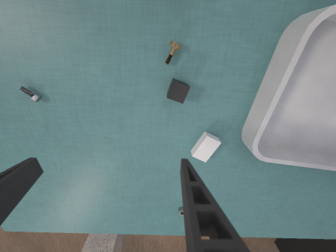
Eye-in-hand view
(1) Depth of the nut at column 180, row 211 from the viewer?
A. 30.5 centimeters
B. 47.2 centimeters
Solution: A.
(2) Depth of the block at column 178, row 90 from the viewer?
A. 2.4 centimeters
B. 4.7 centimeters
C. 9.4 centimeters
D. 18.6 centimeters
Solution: D.
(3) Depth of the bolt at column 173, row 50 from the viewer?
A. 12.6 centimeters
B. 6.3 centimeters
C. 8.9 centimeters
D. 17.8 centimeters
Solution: D.
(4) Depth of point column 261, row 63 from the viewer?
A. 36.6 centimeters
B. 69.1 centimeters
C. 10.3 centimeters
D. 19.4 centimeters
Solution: D.
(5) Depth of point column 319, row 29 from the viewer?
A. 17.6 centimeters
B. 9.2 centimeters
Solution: A.
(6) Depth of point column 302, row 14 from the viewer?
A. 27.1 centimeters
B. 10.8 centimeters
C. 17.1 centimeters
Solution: C.
